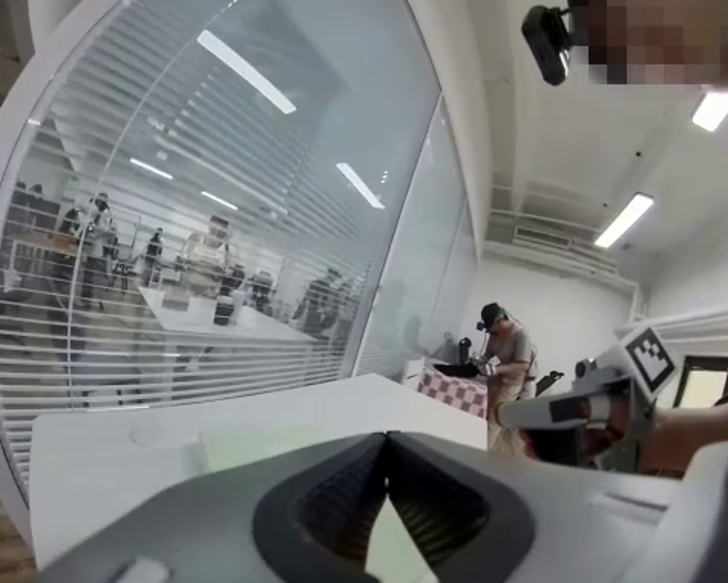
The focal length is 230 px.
Out of the spot at pixel (364, 404) and the spot at pixel (301, 207), the one further from the camera is the spot at pixel (364, 404).
The folder @ (268, 448) sits 344 millimetres from the camera.
The scene depth at the person @ (508, 356) is 1674 millimetres.
Weighing the spot at pixel (586, 246) against the spot at pixel (373, 232) for camera distance, the nearer is the spot at pixel (373, 232).
The person @ (508, 356) and the folder @ (268, 448) sit about 1937 millimetres from each other.
Of the spot at pixel (449, 378) and the spot at pixel (365, 405), the camera is farther from the spot at pixel (449, 378).
